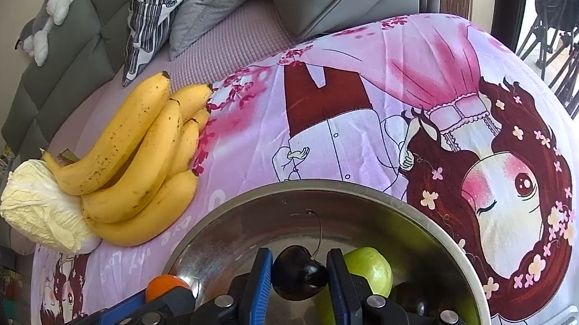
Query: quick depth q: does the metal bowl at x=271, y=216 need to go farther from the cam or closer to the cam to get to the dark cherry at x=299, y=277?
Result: closer
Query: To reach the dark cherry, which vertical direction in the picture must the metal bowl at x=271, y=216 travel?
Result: down
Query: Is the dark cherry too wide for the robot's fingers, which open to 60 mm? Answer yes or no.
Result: no
